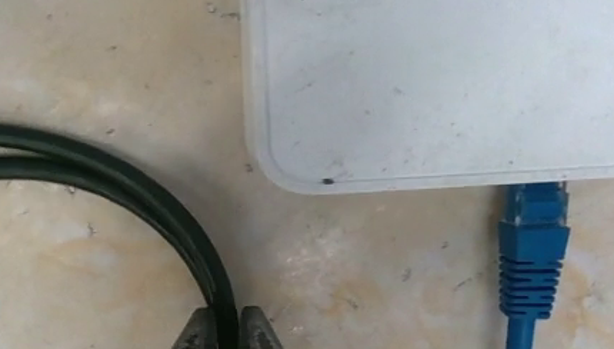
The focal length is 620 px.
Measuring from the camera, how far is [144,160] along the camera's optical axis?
139mm

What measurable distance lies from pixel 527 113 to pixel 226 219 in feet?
0.225

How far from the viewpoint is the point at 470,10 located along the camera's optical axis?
0.412ft

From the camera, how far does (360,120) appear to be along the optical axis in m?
0.125

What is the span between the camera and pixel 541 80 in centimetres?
13.0

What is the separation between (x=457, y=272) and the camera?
0.517ft

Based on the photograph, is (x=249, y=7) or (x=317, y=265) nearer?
(x=249, y=7)

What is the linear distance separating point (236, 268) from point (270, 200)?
0.018m

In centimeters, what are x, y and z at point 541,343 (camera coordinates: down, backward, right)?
(4.5, -16.5, 6.2)

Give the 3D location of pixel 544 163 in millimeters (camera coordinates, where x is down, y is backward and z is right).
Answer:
(-2, -133, 49)

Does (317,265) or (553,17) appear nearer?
(553,17)

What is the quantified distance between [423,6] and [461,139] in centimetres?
2.7

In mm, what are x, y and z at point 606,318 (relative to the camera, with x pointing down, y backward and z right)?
(38, -168, 79)

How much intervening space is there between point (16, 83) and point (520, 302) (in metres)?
0.124

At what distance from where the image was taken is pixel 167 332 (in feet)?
0.477

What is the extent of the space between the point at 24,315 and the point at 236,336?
5.8cm

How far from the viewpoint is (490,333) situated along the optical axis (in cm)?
16.2

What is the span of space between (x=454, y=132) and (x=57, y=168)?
85mm

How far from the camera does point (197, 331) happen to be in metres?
0.118

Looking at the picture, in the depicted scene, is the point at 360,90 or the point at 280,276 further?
the point at 280,276

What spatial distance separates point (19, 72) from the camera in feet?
0.431
